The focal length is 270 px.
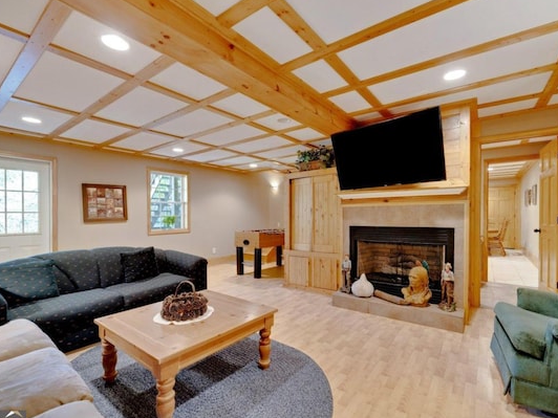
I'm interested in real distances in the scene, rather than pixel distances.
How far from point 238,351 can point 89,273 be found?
6.67ft

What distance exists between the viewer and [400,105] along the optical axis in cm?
301

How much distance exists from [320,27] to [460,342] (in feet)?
9.94

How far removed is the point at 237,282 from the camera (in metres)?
4.97

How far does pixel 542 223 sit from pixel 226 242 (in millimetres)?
6298

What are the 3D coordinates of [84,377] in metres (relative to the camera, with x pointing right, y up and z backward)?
(-1.44, -1.26, -2.08)

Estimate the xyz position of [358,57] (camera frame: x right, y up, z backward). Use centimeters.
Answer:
(64, 122, -210)

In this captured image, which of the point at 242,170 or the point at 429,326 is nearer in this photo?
the point at 429,326

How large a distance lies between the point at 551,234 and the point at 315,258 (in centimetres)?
318

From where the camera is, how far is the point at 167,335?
68.8 inches

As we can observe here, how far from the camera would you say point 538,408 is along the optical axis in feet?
4.99

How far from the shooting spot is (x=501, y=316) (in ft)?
6.34

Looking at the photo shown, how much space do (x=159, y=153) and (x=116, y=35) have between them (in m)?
3.70

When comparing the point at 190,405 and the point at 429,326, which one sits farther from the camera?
the point at 429,326

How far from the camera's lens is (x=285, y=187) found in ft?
15.6

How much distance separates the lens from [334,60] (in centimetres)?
214

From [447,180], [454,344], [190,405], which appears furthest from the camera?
[447,180]

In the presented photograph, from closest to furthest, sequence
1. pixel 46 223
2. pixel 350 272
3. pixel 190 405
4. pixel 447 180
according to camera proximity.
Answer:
pixel 190 405
pixel 447 180
pixel 350 272
pixel 46 223

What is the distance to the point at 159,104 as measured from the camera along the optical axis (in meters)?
2.96

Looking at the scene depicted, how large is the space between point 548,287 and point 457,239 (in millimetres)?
1741

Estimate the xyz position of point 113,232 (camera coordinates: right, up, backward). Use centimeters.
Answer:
(-311, -44, -524)

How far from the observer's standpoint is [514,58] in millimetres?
2021

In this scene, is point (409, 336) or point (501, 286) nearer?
point (409, 336)
